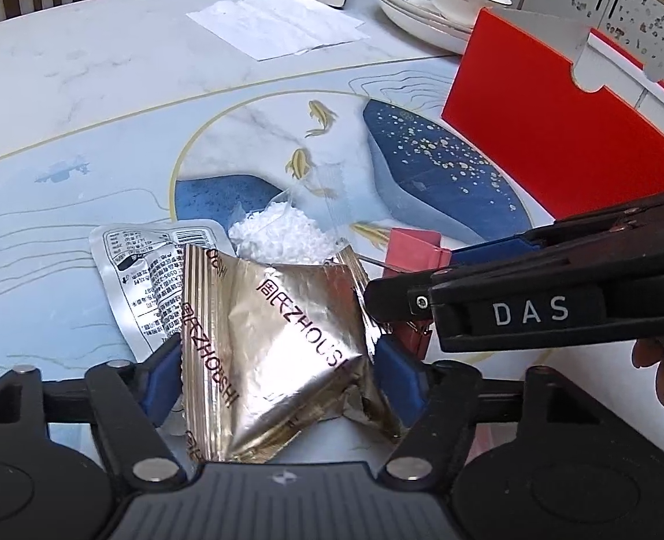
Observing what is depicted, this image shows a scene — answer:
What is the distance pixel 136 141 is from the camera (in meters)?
0.259

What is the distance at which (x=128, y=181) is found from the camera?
0.774 ft

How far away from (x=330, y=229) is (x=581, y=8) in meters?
2.049

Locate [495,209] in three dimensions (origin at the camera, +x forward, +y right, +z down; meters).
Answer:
(0.296, 0.119, -0.041)

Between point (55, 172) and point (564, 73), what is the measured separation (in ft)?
1.151

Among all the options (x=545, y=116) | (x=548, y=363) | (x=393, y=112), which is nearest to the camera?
(x=548, y=363)

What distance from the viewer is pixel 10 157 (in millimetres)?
226

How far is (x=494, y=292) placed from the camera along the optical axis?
11.2 centimetres

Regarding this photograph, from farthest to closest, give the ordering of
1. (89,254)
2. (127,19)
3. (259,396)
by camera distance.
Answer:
(127,19) > (89,254) > (259,396)

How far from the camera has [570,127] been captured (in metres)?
0.268

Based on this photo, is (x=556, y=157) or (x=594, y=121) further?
(x=556, y=157)

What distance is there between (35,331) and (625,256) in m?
0.224

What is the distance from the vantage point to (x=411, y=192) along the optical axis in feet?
0.932

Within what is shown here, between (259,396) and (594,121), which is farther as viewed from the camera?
(594,121)

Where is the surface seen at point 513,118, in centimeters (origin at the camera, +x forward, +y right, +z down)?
(30.4, 14.5, -11.5)

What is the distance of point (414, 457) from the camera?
67 mm

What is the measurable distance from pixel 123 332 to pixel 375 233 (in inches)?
5.88

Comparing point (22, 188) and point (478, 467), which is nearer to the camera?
point (478, 467)

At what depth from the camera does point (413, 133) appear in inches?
13.10

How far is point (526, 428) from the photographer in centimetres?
7.2

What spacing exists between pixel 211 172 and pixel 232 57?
6.66 inches

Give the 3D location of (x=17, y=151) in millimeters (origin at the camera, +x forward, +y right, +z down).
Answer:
(230, -212, -78)
